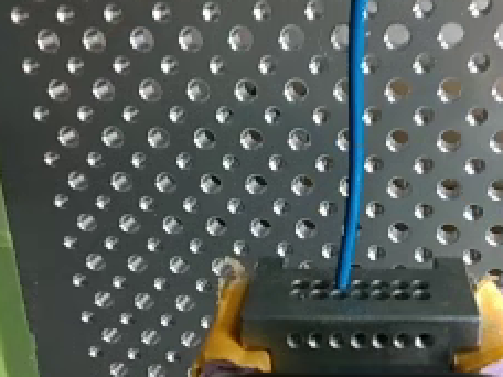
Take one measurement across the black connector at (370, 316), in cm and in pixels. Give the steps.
Physical size ≈ 4.0 cm
Endpoints: (243, 316), (477, 316)
Size in the image = 477 - 243 = 234 px
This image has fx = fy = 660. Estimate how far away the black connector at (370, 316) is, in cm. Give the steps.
Distance from the camera = focal length × physical size / size in the image = 660 × 4.0 / 234 = 11.3 cm
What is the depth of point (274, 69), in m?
0.258
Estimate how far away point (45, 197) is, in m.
0.297
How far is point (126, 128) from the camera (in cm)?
27.7
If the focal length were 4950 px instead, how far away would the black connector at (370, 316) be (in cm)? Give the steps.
Distance from the camera = focal length × physical size / size in the image = 4950 × 4.0 / 234 = 84.6 cm
